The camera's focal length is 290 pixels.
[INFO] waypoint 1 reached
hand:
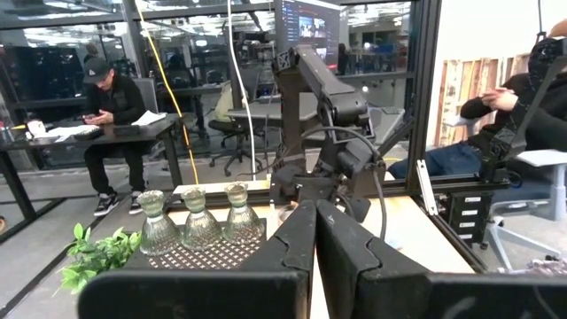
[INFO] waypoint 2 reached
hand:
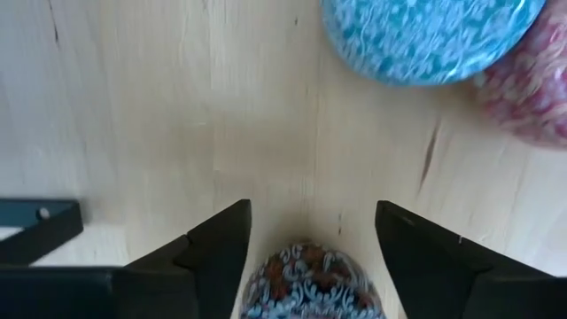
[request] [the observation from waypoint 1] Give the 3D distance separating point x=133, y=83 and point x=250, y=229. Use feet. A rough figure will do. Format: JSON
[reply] {"answer_ft": 7}
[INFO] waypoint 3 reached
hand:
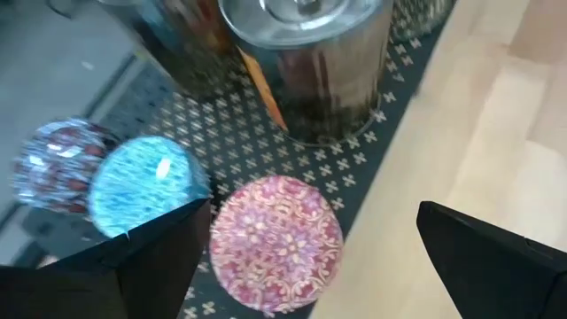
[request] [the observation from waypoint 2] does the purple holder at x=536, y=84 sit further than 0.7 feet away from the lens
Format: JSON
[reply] {"answer": false}
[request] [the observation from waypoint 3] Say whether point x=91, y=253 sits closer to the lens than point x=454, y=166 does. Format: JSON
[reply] {"answer": true}
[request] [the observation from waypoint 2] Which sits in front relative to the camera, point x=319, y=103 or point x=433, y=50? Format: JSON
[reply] {"answer": "point x=433, y=50"}
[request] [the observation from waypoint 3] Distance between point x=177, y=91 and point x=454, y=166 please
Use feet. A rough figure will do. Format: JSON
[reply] {"answer_ft": 1}
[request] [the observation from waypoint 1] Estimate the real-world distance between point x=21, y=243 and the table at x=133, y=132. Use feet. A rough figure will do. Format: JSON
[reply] {"answer_ft": 4}
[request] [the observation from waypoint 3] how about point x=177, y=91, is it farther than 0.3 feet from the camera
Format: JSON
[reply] {"answer": true}
